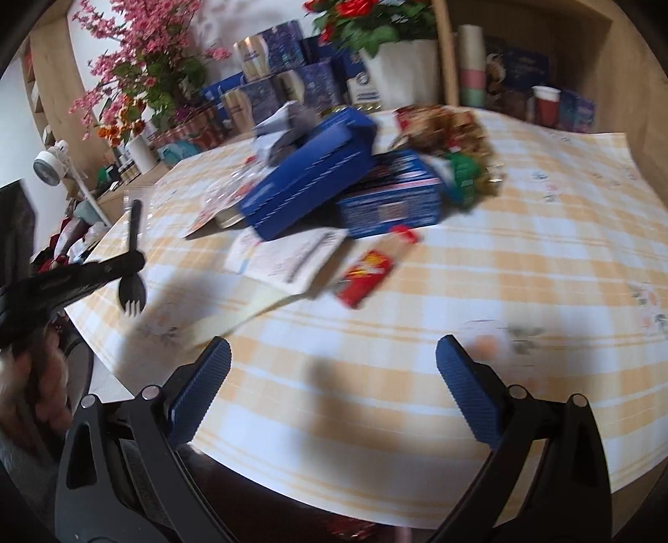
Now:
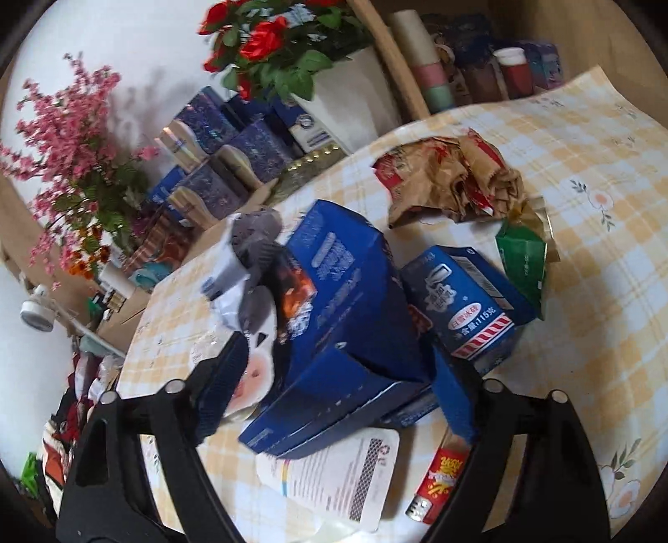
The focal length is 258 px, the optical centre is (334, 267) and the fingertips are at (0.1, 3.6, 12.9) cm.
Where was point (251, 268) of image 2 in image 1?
[292, 129]
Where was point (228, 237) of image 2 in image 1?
[283, 108]
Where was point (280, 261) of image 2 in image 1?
[308, 135]
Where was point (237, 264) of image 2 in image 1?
[285, 120]
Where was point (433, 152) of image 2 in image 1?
[436, 113]
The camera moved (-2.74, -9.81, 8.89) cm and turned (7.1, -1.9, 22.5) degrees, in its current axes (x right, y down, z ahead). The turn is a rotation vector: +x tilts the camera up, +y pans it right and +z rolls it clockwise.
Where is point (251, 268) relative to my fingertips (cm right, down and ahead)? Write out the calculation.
Match in image 1: (292, 129)
Lens distortion: too large to triangulate
Estimated depth ~ 19.0 cm
Right of the camera ~ -6.3 cm
Down from the camera ~ 0.0 cm
From the fingertips = (right, down, depth) - fingertips = (-6.3, 0.0, 19.0) - (0.1, 3.6, 12.9) = (-6.4, -3.6, 6.1) cm
Would the fingertips close on that exact spot? no
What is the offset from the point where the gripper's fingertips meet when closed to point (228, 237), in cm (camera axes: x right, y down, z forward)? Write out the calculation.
Match in image 1: (283, 108)
Lens distortion: too large to triangulate
Estimated depth ~ 19.4 cm
Right of the camera ~ -8.5 cm
Down from the camera ~ -2.4 cm
From the fingertips = (right, down, depth) - fingertips = (-8.5, -2.4, 19.4) - (0.1, 3.6, 12.9) = (-8.6, -6.0, 6.5) cm
Would the fingertips close on that exact spot? no
